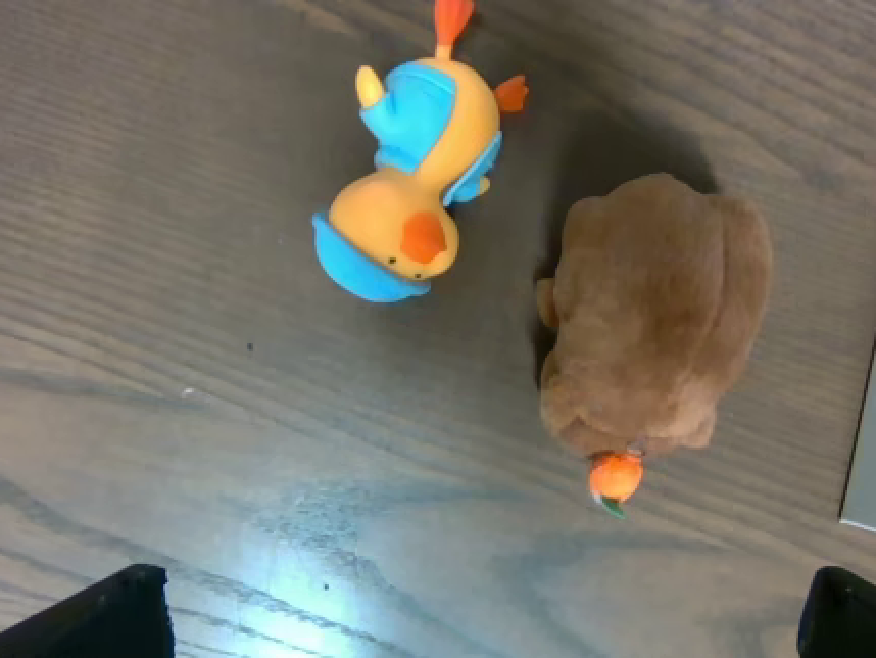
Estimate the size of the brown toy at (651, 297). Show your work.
Physical size ≈ 10.8 cm
Opposite edges: (592, 458), (691, 189)
Size in the image = √((691 − 592)² + (458 − 189)²) = 287 px
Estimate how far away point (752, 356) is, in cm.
31.5
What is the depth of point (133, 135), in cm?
28.9
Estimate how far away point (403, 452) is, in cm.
29.6
